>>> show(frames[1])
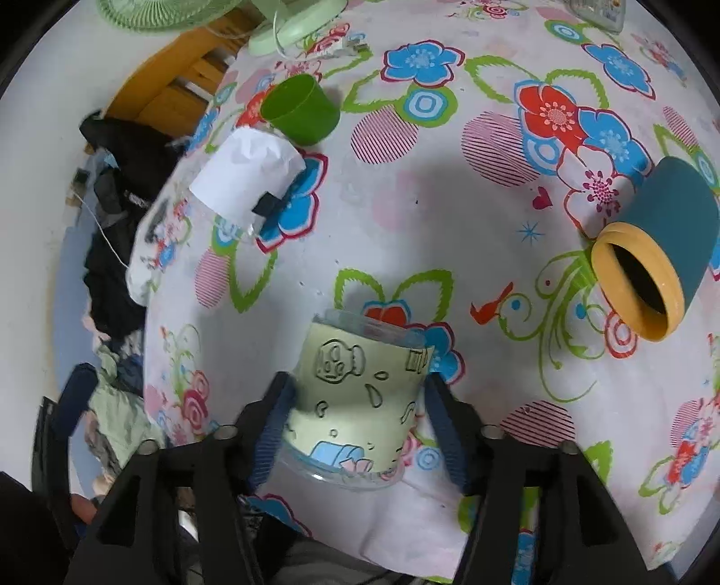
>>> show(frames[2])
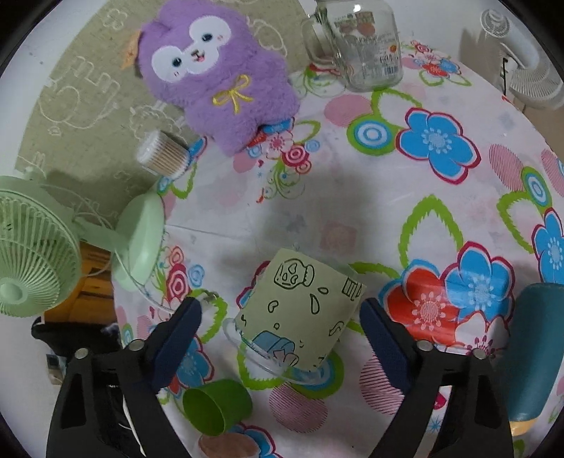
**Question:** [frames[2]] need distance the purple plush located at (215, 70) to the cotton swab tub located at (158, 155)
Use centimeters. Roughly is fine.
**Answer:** It comes to 15 centimeters.

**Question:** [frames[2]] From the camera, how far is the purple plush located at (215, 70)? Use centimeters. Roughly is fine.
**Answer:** Estimated at 16 centimeters.

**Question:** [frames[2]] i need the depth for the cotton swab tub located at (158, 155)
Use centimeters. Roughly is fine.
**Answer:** About 26 centimeters.

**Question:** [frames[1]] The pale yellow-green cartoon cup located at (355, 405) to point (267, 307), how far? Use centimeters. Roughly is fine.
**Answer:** It comes to 13 centimeters.

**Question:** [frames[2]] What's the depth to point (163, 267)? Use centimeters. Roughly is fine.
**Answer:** Looks like 27 centimeters.

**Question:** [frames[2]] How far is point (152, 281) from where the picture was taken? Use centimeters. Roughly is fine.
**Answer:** Maybe 27 centimeters.

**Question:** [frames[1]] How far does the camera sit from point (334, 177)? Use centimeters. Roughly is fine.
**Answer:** About 19 centimeters from the camera.

